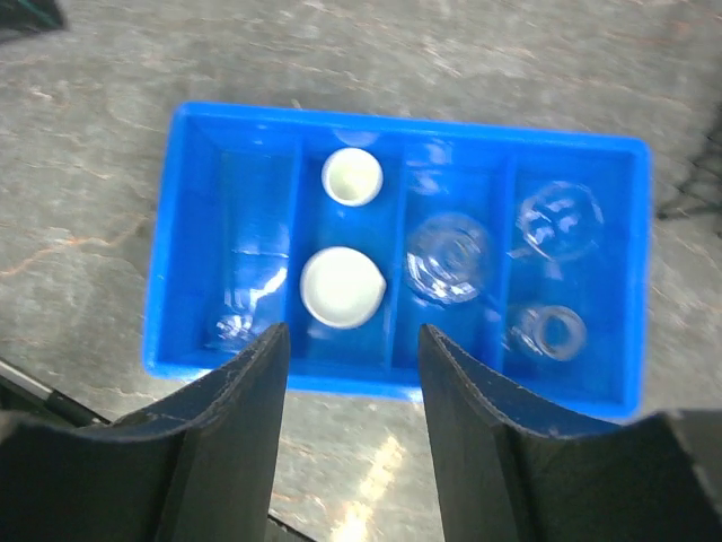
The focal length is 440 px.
How far is the surface at (289,229) from where the picture was taken? Tell me briefly.
About 362 mm.
Find the depth of the surface at (500,75). Tell me briefly.
Close to 404 mm.
i need the depth for the surface at (280,51)
Tell me briefly.
Depth: 409 mm.
Which sits further from the lens, the surface at (395,53) or the surface at (589,522)? Tell me briefly.
the surface at (395,53)
depth of the surface at (366,338)
Tell me briefly.
Estimated at 384 mm.
Depth reading at the surface at (295,184)? Tell me briefly.
351 mm or so.
